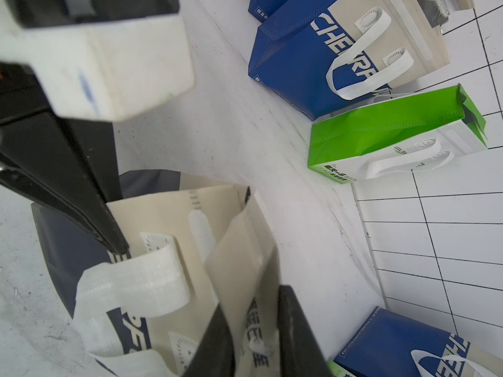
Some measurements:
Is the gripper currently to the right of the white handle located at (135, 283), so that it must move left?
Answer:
Yes
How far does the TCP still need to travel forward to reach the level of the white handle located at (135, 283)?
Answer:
About 2.6 cm.
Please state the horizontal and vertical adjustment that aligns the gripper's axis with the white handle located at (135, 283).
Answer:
Left: 6.7 cm, down: 2.4 cm.
